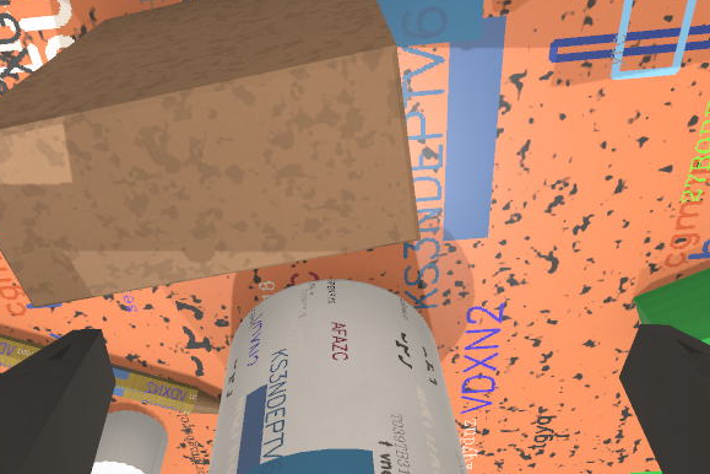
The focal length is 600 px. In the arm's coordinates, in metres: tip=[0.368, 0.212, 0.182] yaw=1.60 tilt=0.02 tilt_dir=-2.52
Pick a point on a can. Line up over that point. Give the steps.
Can: pixel (337, 450)
Spot straight below the gripper: (348, 153)
Gap right in the image: about -0.004 m
Gap up in the image: about -0.041 m
Image right, in the arm's axes = (cos(yaw), sin(yaw)) = (cos(1.60), sin(1.60)) = (-0.029, 1.000)
Image up, in the arm's axes = (-sin(yaw), cos(yaw)) = (-1.000, -0.029)
Move = gap right * image right + gap up * image up = -0.004 * (-0.029, 1.000) + (-0.041) * (-1.000, -0.029) = (0.041, -0.003) m
Target = tip + move = (0.368, 0.212) + (0.041, -0.003) = (0.409, 0.209) m
Length of the move = sqrt(0.041^2 + (-0.003)^2) = 0.041 m
Already lined up (within 0.02 m)? 0.041 >= 0.02, so no
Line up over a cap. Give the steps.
Cap: pixel (128, 462)
Spot straight below the gripper: (348, 153)
Gap right in the image: about -0.077 m
Gap up in the image: about -0.108 m
Image right, in the arm's axes = (cos(yaw), sin(yaw)) = (cos(1.60), sin(1.60)) = (-0.029, 1.000)
Image up, in the arm's axes = (-sin(yaw), cos(yaw)) = (-1.000, -0.029)
Move = gap right * image right + gap up * image up = -0.077 * (-0.029, 1.000) + (-0.108) * (-1.000, -0.029) = (0.110, -0.074) m
Target = tip + move = (0.368, 0.212) + (0.110, -0.074) = (0.478, 0.138) m
Length of the move = sqrt(0.110^2 + (-0.074)^2) = 0.133 m
Already lined up (within 0.02 m)? 0.133 >= 0.02, so no
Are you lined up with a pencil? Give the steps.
Pencil: pixel (20, 349)
Spot straight below the gripper: (348, 153)
Gap right in the image: about -0.111 m
Gap up in the image: about -0.068 m
Image right, in the arm's axes = (cos(yaw), sin(yaw)) = (cos(1.60), sin(1.60)) = (-0.029, 1.000)
Image up, in the arm's axes = (-sin(yaw), cos(yaw)) = (-1.000, -0.029)
Move = gap right * image right + gap up * image up = -0.111 * (-0.029, 1.000) + (-0.068) * (-1.000, -0.029) = (0.071, -0.109) m
Target = tip + move = (0.368, 0.212) + (0.071, -0.109) = (0.439, 0.103) m
Length of the move = sqrt(0.071^2 + (-0.109)^2) = 0.130 m
Lined up (within 0.02 m)? 0.130 >= 0.02, so no
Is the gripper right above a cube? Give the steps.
Cube: pixel (679, 305)
Spot straight below the gripper: (348, 153)
Gap right in the image: about 0.107 m
Gap up in the image: about -0.047 m
Image right, in the arm's axes = (cos(yaw), sin(yaw)) = (cos(1.60), sin(1.60)) = (-0.029, 1.000)
Image up, in the arm's axes = (-sin(yaw), cos(yaw)) = (-1.000, -0.029)
Move = gap right * image right + gap up * image up = 0.107 * (-0.029, 1.000) + (-0.047) * (-1.000, -0.029) = (0.044, 0.108) m
Target = tip + move = (0.368, 0.212) + (0.044, 0.108) = (0.412, 0.320) m
Length of the move = sqrt(0.044^2 + 0.108^2) = 0.117 m
Lined up (within 0.02 m)? 0.117 >= 0.02, so no
